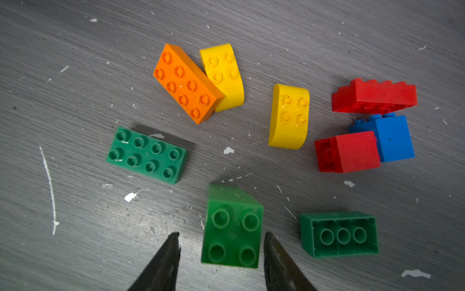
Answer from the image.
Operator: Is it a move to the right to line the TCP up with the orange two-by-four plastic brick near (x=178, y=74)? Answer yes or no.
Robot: No.
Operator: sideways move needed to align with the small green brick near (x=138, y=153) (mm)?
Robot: From here, 77 millimeters to the left.
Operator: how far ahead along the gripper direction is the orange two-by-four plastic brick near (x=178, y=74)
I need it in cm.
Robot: 9.3 centimeters along the approach axis.
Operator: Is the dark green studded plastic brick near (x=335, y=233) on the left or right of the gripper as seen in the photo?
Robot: It's right for the dark green studded plastic brick near (x=335, y=233).
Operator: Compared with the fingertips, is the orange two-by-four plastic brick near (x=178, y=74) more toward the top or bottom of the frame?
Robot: The orange two-by-four plastic brick near (x=178, y=74) is nearer the top of the frame than the fingertips.
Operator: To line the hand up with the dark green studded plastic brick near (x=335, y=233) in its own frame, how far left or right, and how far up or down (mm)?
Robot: The in-plane displacement from the gripper axis to the dark green studded plastic brick near (x=335, y=233) amounts to 101 millimeters to the right and 44 millimeters down.
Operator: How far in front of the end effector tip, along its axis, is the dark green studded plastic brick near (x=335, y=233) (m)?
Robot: Something like 0.038 meters.
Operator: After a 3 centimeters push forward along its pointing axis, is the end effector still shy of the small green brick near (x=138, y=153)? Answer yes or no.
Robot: Yes.
